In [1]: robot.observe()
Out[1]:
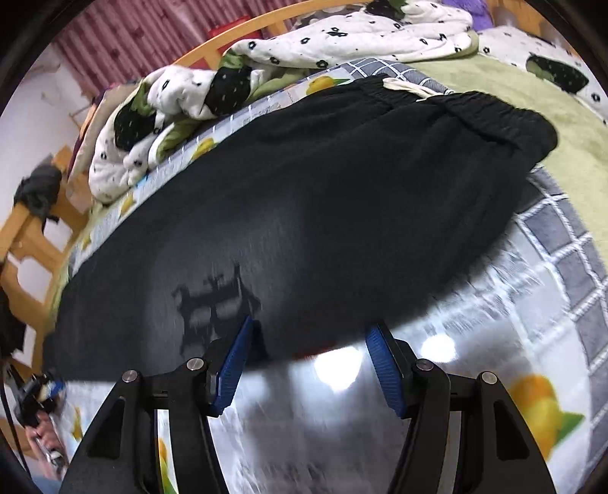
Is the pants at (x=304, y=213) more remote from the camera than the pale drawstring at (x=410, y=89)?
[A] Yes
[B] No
[B] No
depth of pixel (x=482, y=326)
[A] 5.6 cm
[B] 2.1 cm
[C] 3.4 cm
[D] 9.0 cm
[D] 9.0 cm
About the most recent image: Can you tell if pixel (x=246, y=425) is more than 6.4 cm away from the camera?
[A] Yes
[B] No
[A] Yes
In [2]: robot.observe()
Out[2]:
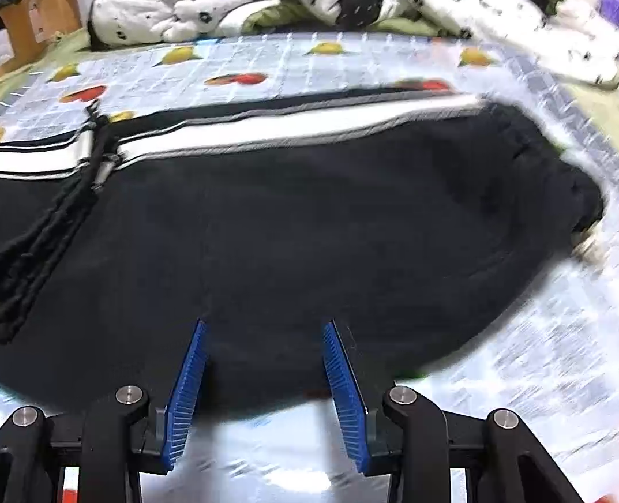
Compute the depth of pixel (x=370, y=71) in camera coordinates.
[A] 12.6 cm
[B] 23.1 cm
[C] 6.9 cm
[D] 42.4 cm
[D] 42.4 cm
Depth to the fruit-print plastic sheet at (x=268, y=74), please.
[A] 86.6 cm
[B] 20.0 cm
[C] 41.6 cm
[C] 41.6 cm
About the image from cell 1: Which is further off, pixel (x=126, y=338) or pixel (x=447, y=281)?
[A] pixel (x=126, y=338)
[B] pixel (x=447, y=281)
[A] pixel (x=126, y=338)
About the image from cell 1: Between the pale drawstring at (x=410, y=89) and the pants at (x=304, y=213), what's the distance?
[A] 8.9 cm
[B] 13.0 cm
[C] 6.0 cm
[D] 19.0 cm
[D] 19.0 cm
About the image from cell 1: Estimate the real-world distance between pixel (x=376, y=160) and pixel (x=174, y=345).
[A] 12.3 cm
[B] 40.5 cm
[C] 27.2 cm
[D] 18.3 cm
[D] 18.3 cm
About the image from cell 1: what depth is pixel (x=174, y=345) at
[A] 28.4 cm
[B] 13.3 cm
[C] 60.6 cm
[B] 13.3 cm
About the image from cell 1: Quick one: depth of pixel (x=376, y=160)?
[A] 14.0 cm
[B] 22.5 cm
[A] 14.0 cm
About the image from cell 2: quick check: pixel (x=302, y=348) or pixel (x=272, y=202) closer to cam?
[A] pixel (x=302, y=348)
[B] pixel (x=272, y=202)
[A] pixel (x=302, y=348)
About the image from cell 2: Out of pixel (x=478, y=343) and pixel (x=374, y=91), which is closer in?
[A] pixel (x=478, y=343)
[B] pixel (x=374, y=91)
[A] pixel (x=478, y=343)
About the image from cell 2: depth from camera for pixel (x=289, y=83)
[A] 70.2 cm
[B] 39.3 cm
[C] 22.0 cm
[B] 39.3 cm
